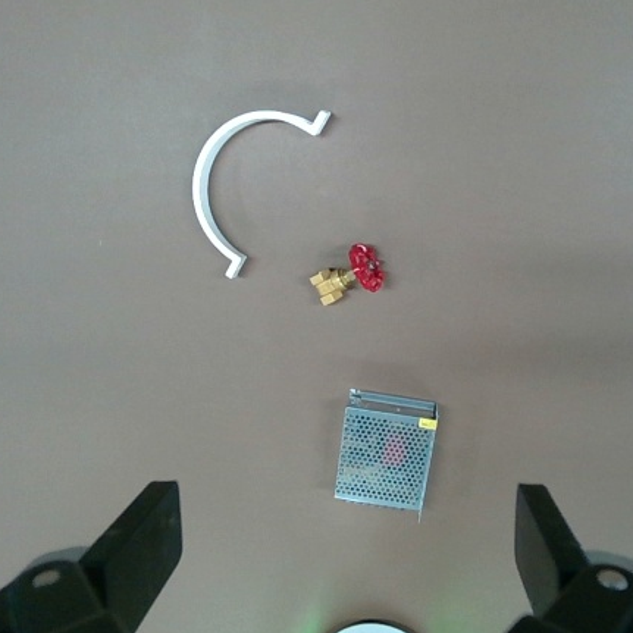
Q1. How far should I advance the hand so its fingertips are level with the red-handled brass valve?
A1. Along the gripper's pointing direction, the red-handled brass valve lies ahead of the fingertips by 0.437 m.

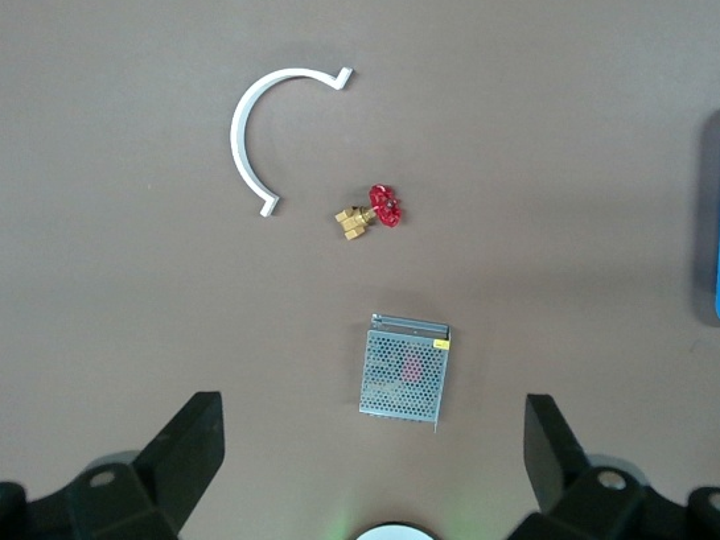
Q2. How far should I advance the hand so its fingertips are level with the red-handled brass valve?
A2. Along the gripper's pointing direction, the red-handled brass valve lies ahead of the fingertips by 0.418 m.

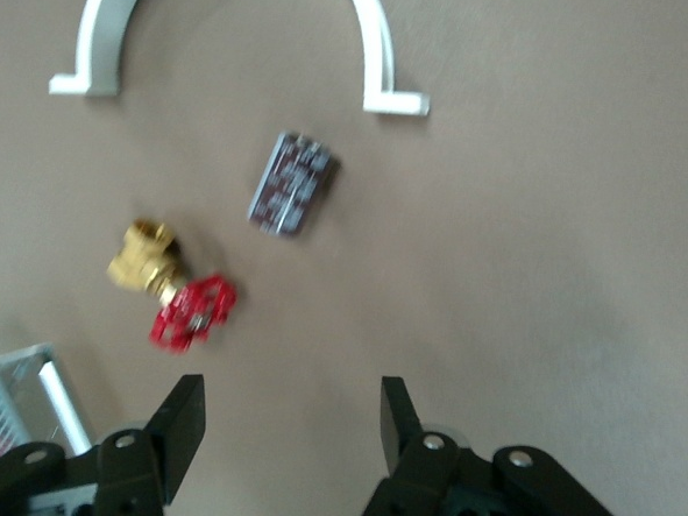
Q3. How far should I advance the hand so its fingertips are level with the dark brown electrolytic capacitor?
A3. Along the gripper's pointing direction, the dark brown electrolytic capacitor lies ahead of the fingertips by 0.065 m.

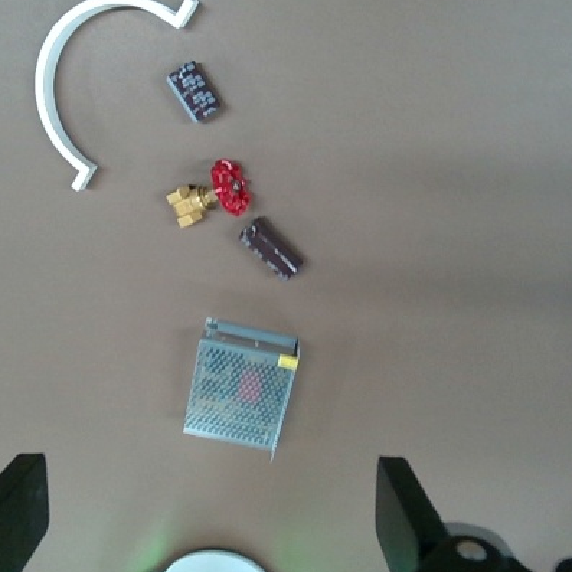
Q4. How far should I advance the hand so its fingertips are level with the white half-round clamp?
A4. Along the gripper's pointing direction, the white half-round clamp lies ahead of the fingertips by 0.352 m.

